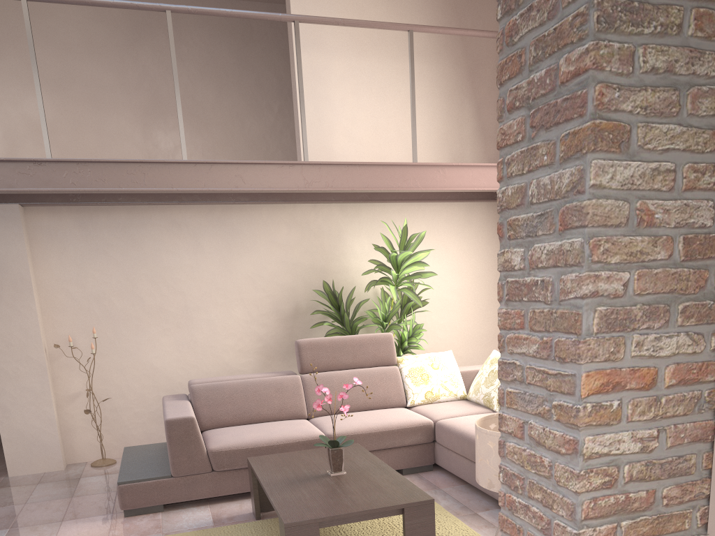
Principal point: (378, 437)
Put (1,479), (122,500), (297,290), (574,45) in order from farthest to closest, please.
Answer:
1. (297,290)
2. (1,479)
3. (122,500)
4. (574,45)

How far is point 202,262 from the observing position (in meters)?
5.27

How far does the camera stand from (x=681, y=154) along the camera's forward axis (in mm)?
1451

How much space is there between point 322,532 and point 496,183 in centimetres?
339

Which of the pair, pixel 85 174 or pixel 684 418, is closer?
pixel 684 418

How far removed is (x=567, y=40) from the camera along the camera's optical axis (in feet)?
4.54

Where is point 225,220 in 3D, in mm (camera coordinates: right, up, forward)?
(-1274, 1805, 5266)

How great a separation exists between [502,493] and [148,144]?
20.6 feet

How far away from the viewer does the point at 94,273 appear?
16.5 feet

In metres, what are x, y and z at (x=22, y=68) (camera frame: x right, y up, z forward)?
(-3.43, 3.55, 6.09)

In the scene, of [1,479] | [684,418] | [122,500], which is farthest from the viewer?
[1,479]

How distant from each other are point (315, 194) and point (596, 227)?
4.46 meters

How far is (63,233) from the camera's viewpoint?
490cm

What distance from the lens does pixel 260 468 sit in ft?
11.7

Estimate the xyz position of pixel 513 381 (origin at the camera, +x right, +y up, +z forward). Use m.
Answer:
(0.38, 0.16, 1.78)

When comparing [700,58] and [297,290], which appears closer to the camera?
[700,58]

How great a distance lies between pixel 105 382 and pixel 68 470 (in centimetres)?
77

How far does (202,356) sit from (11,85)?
343 cm

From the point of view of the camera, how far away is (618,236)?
1.44 metres

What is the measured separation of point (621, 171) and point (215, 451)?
310cm

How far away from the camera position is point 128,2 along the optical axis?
413cm

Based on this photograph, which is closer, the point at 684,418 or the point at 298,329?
the point at 684,418

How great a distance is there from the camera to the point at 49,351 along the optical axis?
5.04 m
